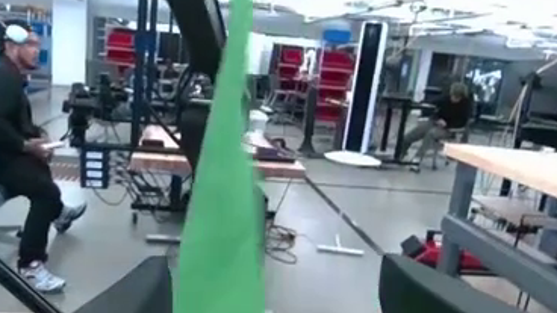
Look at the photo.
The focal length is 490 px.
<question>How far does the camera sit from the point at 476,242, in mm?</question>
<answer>The depth is 1965 mm.</answer>
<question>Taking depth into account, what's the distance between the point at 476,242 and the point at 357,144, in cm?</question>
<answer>They're about 165.2 cm apart.</answer>
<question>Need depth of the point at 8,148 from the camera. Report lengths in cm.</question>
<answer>239.2 cm, roughly.</answer>
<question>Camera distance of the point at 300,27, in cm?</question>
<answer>About 486.0 cm from the camera.</answer>
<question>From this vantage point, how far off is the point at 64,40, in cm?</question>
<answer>412.2 cm from the camera.</answer>
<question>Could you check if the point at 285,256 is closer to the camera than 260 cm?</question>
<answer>no</answer>
